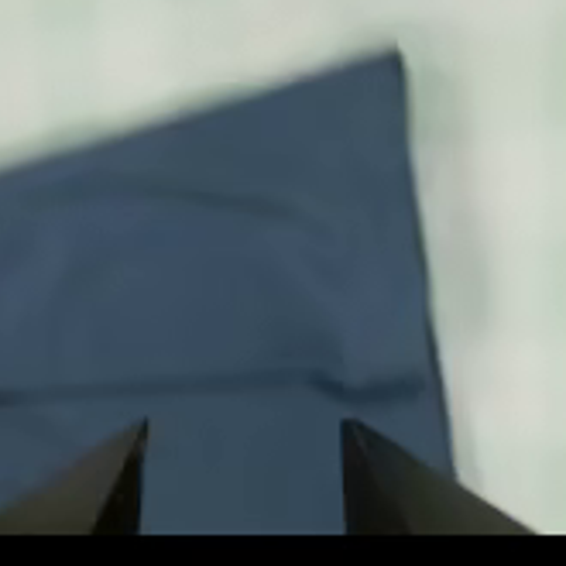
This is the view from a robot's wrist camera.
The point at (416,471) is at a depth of 0.163 m.
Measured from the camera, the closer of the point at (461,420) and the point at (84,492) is the point at (84,492).
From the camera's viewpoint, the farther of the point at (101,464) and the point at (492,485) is the point at (492,485).
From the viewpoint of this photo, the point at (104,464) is 0.160 m away.
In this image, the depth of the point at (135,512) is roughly 0.179 m.
